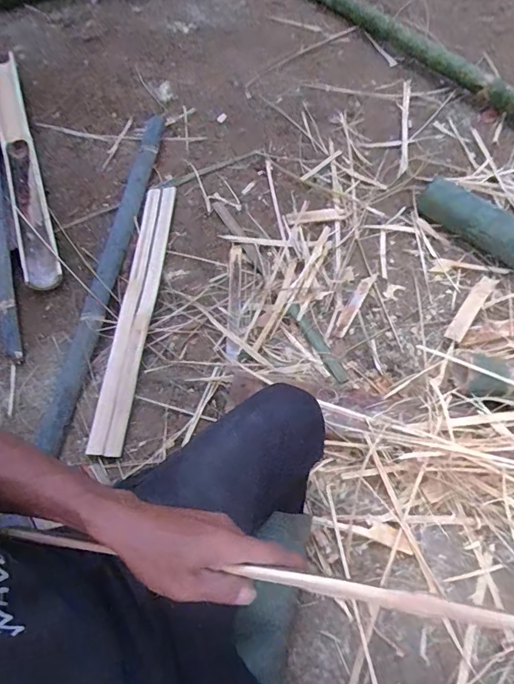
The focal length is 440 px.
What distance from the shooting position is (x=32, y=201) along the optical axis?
38.77 inches

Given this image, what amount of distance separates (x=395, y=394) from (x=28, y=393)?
0.687 metres

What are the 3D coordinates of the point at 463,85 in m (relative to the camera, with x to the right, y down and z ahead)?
(0.544, -0.677, 1.185)

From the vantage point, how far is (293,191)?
1.003m

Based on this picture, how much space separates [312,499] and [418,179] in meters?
0.774

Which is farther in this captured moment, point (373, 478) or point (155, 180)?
point (155, 180)

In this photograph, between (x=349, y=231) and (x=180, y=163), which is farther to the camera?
(x=180, y=163)

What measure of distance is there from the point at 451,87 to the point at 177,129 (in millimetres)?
736

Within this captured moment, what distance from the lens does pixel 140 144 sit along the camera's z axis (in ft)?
3.616

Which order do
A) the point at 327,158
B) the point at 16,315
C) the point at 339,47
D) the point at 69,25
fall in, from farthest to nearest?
1. the point at 69,25
2. the point at 339,47
3. the point at 327,158
4. the point at 16,315

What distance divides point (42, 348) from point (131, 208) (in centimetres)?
37.7

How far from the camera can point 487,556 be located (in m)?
0.685

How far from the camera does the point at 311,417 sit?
599mm

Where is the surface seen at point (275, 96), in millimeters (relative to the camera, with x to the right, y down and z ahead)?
(50, -664, 1197)

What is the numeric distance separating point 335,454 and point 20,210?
0.874 metres

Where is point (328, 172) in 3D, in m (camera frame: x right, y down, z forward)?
(0.167, -0.399, 1.041)

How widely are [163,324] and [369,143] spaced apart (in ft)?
2.266

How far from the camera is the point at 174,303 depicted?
0.911 meters

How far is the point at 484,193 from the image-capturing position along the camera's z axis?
40.33 inches

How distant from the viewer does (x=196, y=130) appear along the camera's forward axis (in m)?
1.164

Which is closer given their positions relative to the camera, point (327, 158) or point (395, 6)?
point (327, 158)

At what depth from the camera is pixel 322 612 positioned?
65.3 cm

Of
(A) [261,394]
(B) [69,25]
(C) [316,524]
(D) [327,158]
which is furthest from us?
(B) [69,25]
